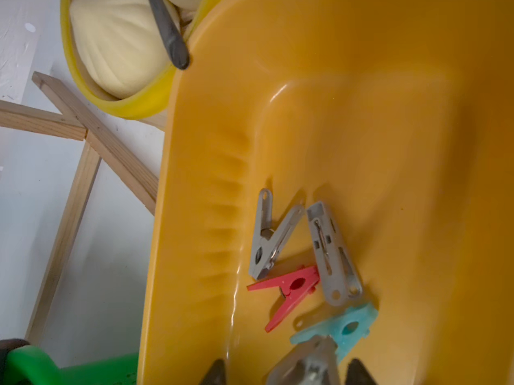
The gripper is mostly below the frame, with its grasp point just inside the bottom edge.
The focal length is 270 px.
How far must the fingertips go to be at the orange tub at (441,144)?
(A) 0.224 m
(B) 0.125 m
(B) 0.125 m
